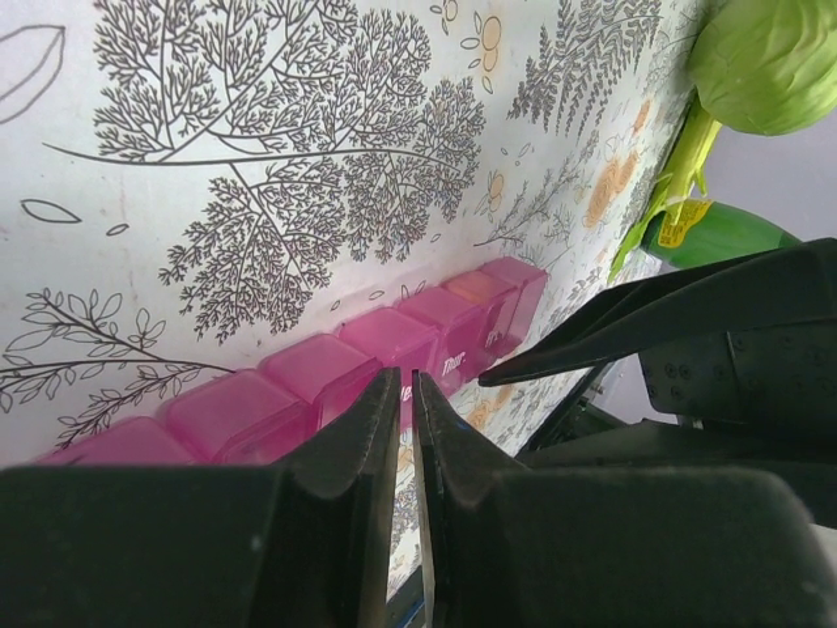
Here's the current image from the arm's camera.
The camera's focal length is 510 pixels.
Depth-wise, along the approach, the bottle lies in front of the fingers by 271 mm.
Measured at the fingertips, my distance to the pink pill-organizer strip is 47 mm.
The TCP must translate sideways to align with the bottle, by 273 mm to the right.
